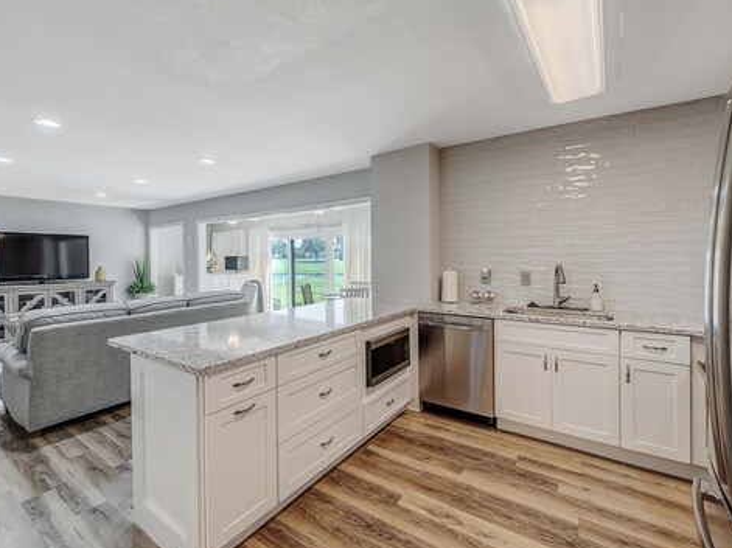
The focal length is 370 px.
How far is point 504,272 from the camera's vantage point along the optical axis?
10.9ft

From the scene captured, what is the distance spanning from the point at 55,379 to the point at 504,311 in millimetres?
3388

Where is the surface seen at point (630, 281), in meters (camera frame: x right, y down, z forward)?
(1.95, 0.05, 2.84)

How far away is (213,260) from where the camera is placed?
8.54 meters

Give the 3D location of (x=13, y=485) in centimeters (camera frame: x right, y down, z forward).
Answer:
(-200, 119, 211)

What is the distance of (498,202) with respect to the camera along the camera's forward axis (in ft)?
10.9

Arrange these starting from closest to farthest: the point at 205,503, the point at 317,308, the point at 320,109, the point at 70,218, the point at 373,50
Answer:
1. the point at 205,503
2. the point at 373,50
3. the point at 320,109
4. the point at 317,308
5. the point at 70,218

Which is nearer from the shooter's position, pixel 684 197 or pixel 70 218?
pixel 684 197

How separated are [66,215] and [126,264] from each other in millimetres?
1302

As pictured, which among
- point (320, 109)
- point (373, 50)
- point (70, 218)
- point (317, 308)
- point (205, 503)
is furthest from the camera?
point (70, 218)

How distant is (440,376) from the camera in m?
3.07

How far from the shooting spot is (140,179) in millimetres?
4535

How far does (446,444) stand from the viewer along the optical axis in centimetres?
267

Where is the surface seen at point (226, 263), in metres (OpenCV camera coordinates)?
(-3.17, -0.27, 8.32)

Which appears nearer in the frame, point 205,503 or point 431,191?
point 205,503

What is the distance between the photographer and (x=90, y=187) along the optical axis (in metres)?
4.96

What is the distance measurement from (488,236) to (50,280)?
6.79 m

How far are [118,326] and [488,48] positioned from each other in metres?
3.18

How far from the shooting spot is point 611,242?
2.88 meters

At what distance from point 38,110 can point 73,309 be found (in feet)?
4.76

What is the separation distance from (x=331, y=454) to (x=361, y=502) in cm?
31

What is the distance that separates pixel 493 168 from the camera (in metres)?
3.31

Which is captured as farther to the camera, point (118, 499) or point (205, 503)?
point (118, 499)
